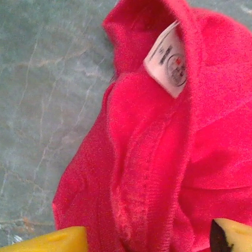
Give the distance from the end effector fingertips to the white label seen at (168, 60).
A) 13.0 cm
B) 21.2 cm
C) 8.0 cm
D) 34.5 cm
C
